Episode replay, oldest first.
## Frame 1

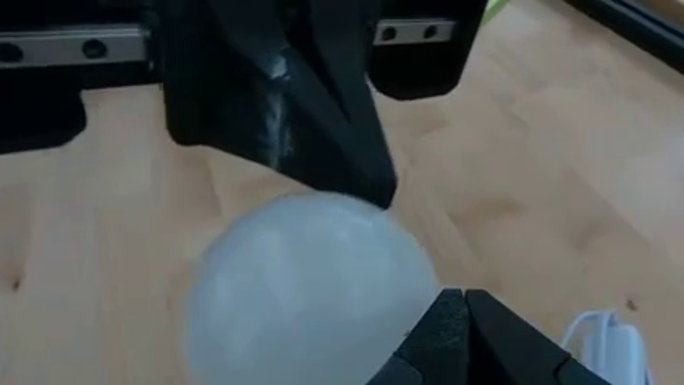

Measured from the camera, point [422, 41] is 9 in away.
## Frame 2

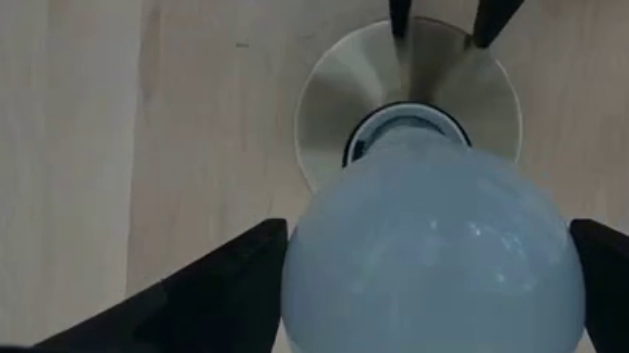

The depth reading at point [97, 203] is 10 in.
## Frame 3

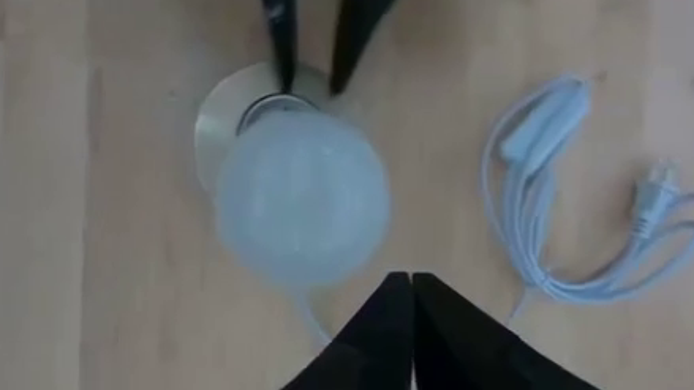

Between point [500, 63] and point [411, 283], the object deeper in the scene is point [500, 63].
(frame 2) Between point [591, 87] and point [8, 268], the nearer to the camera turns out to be point [591, 87].
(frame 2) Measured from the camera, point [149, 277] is 11 in away.
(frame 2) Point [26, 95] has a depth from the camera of 10 in.
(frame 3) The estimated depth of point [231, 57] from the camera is 12 in.
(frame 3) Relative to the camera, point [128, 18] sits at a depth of 11 in.
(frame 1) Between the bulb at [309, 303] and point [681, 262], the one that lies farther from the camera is point [681, 262].
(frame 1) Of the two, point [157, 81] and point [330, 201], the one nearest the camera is point [330, 201].
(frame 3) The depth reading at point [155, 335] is 12 in.
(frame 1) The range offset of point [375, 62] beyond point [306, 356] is 4 in.
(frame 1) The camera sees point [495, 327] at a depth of 3 in.
